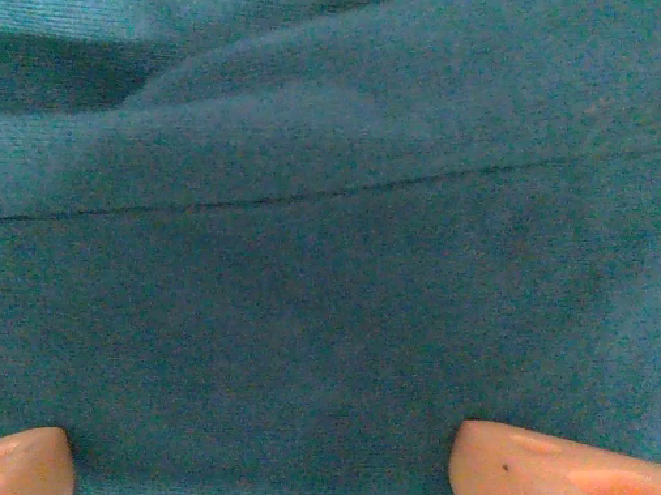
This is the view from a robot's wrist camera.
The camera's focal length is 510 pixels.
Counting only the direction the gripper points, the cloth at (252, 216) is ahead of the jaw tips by 0.5 in.
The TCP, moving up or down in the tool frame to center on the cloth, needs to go 1.6 in up.
